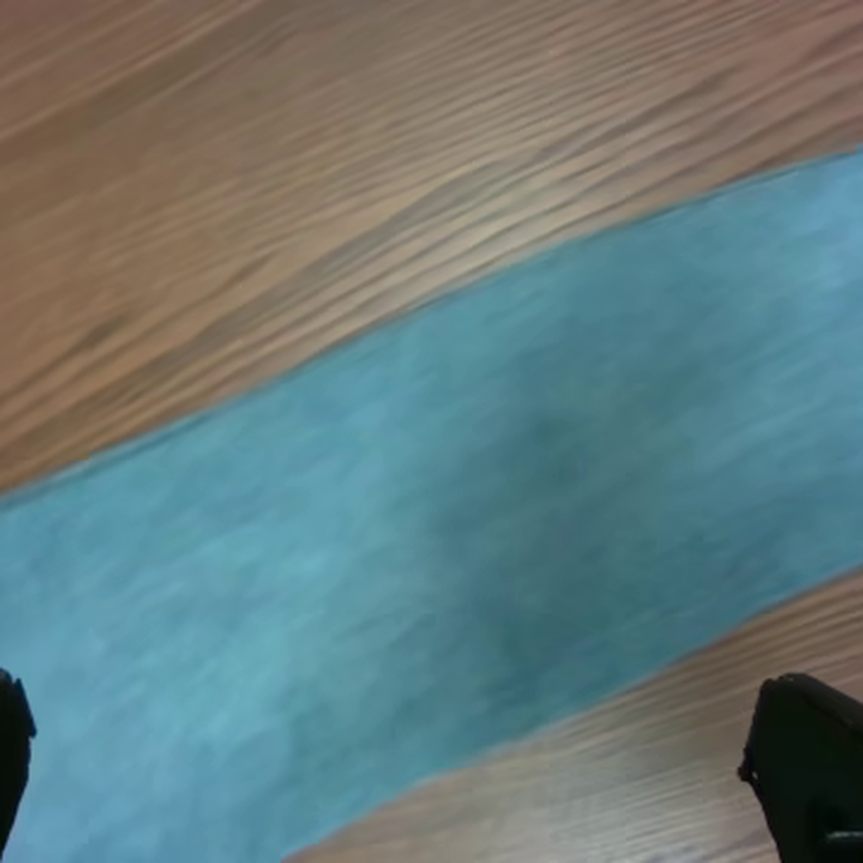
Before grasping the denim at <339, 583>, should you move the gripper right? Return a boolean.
false
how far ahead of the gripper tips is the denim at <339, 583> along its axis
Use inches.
7.8 in
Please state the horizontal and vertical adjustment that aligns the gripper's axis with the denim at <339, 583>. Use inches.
left 0.9 in, down 4.9 in
